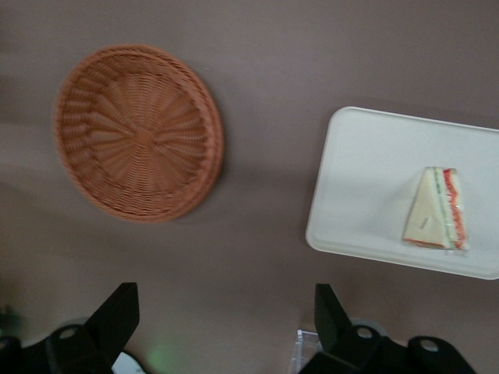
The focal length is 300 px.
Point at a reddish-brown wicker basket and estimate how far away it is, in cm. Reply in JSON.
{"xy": [139, 132], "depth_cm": 53.7}
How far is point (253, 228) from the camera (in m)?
0.581
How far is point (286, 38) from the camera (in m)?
0.490
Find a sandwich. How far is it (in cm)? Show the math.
Pixel: (437, 220)
Endpoints: (433, 247), (442, 168)
Size in pixels = sqrt((442 - 433)**2 + (247 - 168)**2) = 80 px
Real size ~ 14.4 cm
Distance = focal length * real size / size in pixels = 300 * 14.4 / 80 = 54.0 cm
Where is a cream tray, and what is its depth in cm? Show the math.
Pixel: (366, 179)
Endpoints: (400, 264), (423, 119)
Size in pixels = sqrt((423 - 400)**2 + (264 - 119)**2) = 147 px
Real size ~ 26.8 cm
Distance = focal length * real size / size in pixels = 300 * 26.8 / 147 = 54.7 cm
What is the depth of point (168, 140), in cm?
53.6
